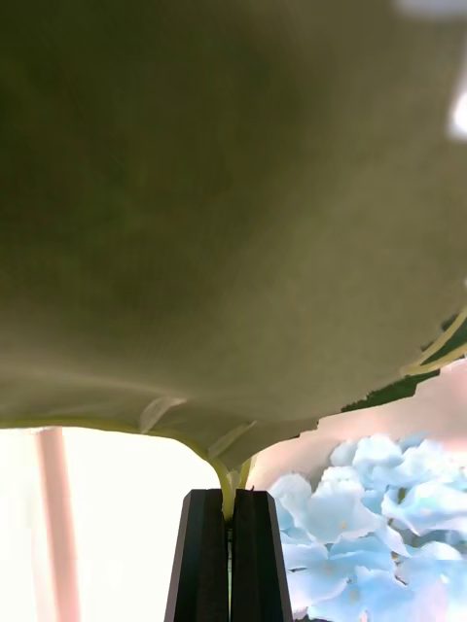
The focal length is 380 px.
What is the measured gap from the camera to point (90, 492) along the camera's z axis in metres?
0.252

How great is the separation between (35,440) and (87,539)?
0.253 feet

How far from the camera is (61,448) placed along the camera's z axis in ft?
0.815

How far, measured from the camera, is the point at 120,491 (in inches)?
9.96

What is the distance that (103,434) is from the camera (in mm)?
250

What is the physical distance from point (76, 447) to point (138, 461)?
42 mm

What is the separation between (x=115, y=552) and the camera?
255mm

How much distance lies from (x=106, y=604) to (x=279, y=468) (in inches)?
5.91

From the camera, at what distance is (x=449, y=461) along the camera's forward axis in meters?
0.263

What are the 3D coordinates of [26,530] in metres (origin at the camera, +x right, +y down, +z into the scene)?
(-0.132, 0.141, 0.243)

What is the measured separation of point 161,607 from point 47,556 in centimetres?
8.6

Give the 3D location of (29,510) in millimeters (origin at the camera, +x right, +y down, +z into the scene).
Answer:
(-129, 128, 242)

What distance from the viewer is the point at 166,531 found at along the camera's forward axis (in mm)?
257

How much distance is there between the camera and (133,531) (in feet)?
0.838

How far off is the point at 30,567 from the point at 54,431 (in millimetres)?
89

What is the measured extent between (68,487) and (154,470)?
0.188 ft

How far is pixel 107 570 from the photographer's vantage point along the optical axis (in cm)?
25.6

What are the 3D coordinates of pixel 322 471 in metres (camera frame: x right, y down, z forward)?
(0.063, 0.111, 0.261)
